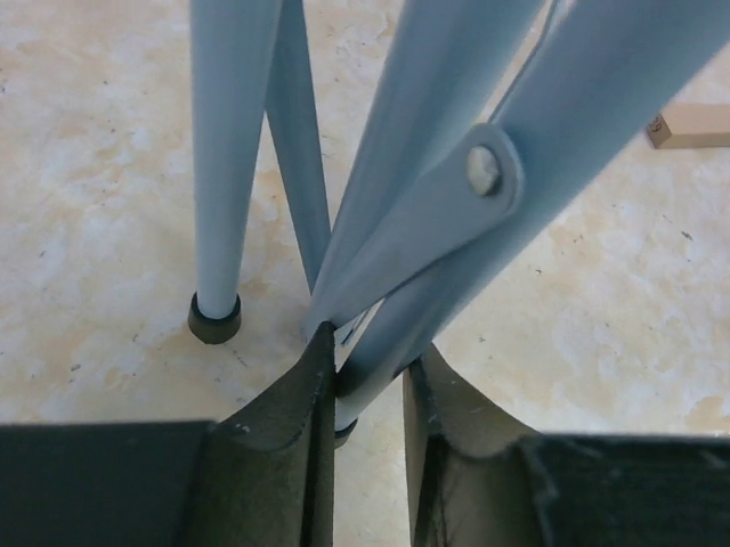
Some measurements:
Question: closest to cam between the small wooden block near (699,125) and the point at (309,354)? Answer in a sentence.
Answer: The small wooden block near (699,125) and the point at (309,354) differ in depth, and the closer of them is the point at (309,354).

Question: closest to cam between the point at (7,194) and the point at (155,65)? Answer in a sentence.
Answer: The point at (7,194) and the point at (155,65) differ in depth, and the closer of them is the point at (7,194).

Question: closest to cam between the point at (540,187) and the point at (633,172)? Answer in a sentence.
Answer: The point at (540,187) and the point at (633,172) differ in depth, and the closer of them is the point at (540,187).

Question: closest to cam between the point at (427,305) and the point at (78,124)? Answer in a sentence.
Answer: The point at (427,305) and the point at (78,124) differ in depth, and the closer of them is the point at (427,305).

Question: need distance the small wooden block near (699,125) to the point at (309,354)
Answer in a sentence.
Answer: As the crow flies, the small wooden block near (699,125) to the point at (309,354) is 32.1 centimetres.

